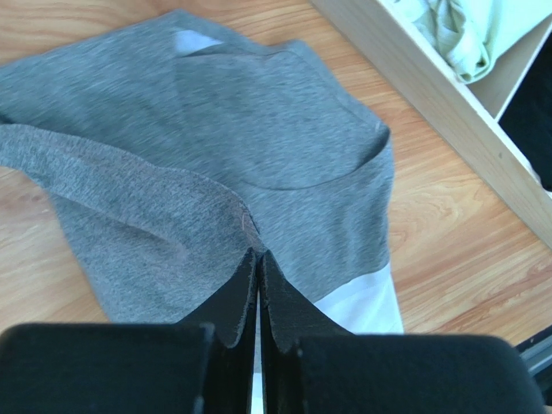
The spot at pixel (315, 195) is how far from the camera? Approximately 26 cm
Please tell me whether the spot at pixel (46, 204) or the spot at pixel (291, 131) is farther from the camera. The spot at pixel (291, 131)
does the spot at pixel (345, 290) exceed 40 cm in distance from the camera Nope
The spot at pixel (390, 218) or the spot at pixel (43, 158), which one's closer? The spot at pixel (43, 158)
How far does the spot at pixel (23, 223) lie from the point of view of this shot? Approximately 19 cm
